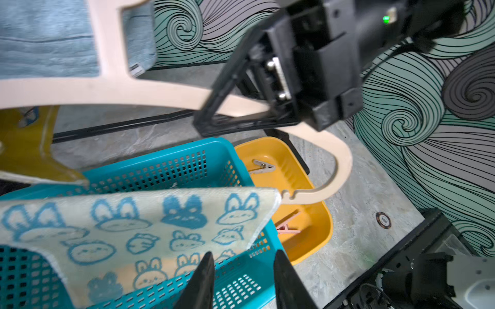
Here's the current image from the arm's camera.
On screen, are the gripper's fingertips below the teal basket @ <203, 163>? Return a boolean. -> true
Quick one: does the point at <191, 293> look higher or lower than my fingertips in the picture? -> lower
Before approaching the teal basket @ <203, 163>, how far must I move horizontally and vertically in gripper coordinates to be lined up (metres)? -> 0.085 m to the left, 0.087 m down
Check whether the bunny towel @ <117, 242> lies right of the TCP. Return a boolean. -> false
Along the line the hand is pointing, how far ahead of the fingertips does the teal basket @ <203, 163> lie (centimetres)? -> 25.8 cm
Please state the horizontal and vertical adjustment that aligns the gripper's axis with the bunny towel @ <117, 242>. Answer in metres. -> 0.140 m to the left, 0.077 m down
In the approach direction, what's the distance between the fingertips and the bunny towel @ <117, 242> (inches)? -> 2.7 in
